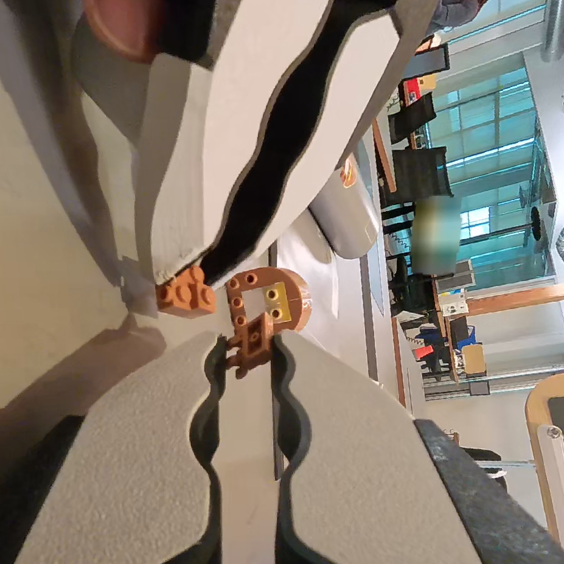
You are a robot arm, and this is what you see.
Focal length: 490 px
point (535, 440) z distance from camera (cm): 52
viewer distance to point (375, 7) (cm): 15
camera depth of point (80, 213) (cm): 14
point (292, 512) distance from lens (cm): 7
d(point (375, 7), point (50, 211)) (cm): 10
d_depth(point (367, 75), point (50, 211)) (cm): 3
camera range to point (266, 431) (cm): 22
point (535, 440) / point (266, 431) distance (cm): 42
